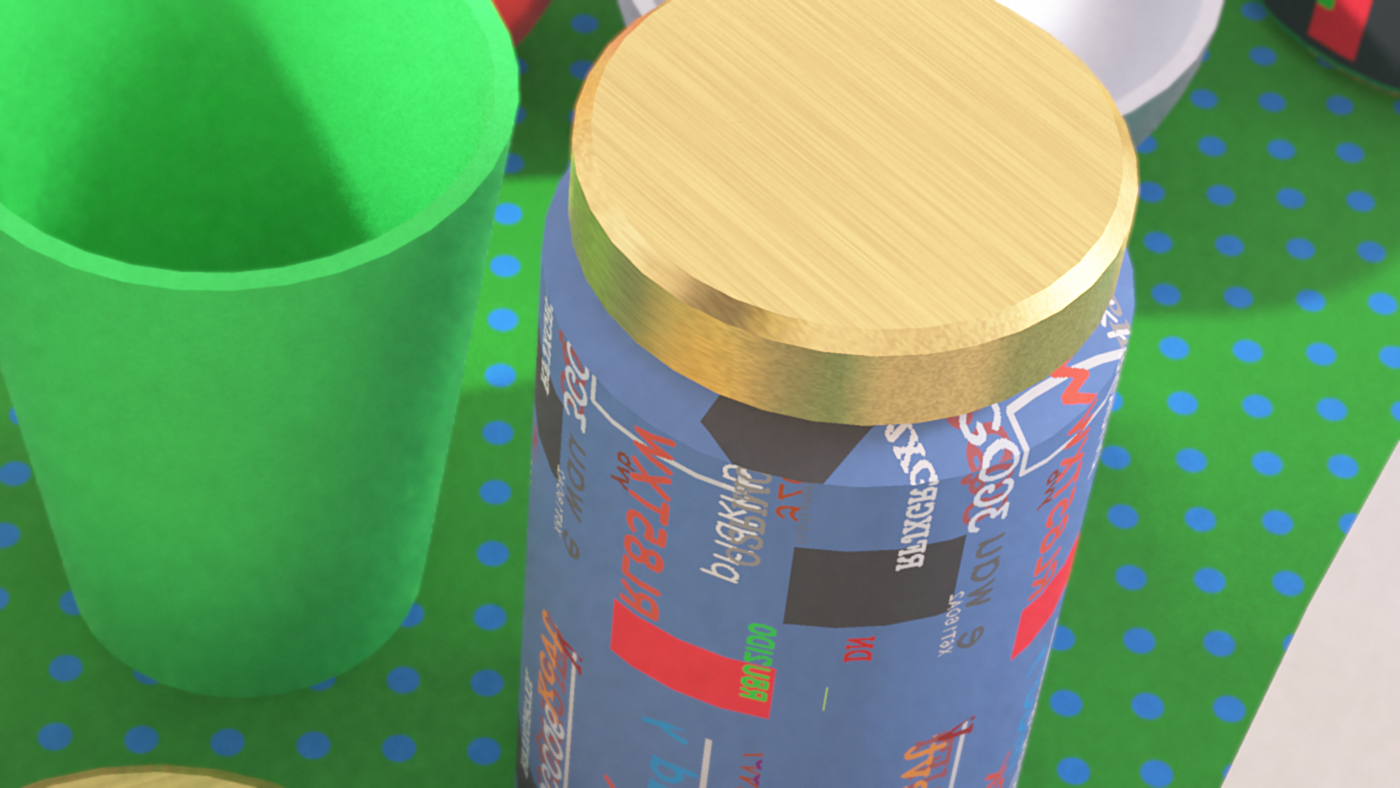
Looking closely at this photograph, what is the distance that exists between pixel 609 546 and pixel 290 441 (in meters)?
0.058

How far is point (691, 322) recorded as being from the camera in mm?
338

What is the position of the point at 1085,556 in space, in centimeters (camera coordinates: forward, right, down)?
(48.7, 5.9, 2.5)

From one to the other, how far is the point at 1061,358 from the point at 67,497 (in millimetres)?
151

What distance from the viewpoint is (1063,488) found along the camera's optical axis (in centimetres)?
36.4

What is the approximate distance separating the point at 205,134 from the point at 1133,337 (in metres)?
0.160

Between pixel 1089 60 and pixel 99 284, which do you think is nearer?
pixel 99 284

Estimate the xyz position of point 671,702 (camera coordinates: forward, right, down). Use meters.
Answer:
(0.381, -0.003, 0.037)

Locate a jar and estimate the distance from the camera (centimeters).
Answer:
(817,395), 33.8 centimeters

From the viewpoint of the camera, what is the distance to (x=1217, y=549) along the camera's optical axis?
0.490 metres

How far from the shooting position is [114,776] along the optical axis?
0.405m

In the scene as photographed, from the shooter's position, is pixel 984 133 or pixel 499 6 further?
pixel 499 6

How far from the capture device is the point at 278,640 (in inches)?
17.58

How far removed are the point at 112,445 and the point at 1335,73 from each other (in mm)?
255

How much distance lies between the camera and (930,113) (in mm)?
357

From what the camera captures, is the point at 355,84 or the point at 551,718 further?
the point at 355,84

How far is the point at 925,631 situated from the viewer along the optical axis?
1.205 ft

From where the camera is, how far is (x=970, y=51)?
0.364m
